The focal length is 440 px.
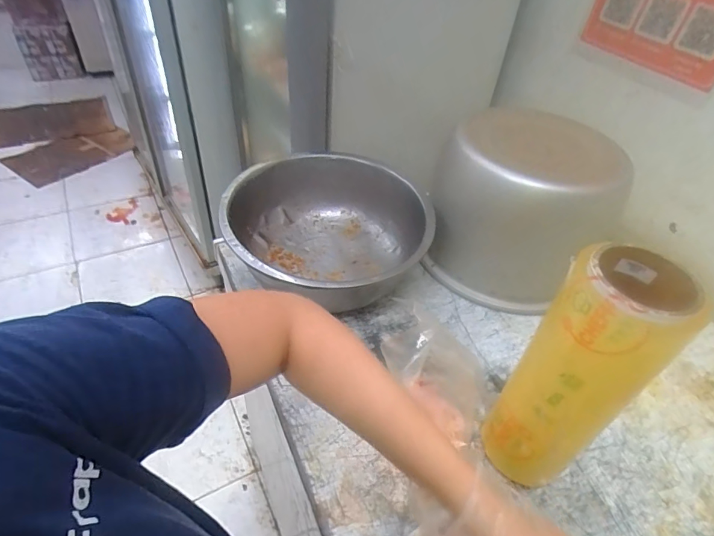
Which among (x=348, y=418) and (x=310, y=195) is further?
(x=310, y=195)

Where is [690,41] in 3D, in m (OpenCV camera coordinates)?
(0.605, -0.411, 0.789)

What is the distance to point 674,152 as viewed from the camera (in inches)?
33.13

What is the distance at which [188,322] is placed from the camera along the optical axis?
0.293 metres

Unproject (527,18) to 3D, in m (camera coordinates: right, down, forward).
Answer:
(0.405, -0.595, 1.038)

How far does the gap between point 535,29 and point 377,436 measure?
1087 mm

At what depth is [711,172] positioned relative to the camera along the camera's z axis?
31.83 inches

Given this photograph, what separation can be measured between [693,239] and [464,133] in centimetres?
54.0

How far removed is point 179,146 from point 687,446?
197.4 cm

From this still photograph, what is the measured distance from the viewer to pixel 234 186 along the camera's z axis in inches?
28.40

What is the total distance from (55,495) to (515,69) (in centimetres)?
125.2

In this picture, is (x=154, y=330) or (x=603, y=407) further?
(x=603, y=407)

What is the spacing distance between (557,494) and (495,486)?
0.890 ft

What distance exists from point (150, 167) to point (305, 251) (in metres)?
1.943

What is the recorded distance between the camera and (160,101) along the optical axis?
1825mm

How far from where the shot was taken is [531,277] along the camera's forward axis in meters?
0.727

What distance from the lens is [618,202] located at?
2.247 feet

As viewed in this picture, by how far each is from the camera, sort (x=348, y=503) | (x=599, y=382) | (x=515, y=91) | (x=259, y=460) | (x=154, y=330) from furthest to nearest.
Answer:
1. (x=259, y=460)
2. (x=515, y=91)
3. (x=348, y=503)
4. (x=599, y=382)
5. (x=154, y=330)

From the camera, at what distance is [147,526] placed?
233mm

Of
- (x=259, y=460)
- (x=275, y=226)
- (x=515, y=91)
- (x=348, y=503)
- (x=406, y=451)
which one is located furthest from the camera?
(x=259, y=460)

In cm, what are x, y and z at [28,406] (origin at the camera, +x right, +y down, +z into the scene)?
(-15.2, 6.4, 20.1)

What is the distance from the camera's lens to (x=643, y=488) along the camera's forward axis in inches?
21.86

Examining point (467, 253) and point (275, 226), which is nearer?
point (467, 253)
